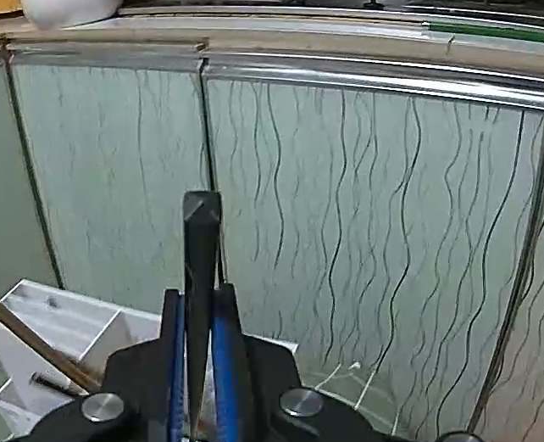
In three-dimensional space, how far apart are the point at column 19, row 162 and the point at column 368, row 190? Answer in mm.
706 mm.
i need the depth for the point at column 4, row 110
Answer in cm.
89.9 cm.
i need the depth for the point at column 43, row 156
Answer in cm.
94.2 cm.
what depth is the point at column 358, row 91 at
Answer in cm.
59.4 cm.
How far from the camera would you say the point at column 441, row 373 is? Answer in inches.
28.5 in.
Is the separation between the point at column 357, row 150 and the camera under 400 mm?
No.
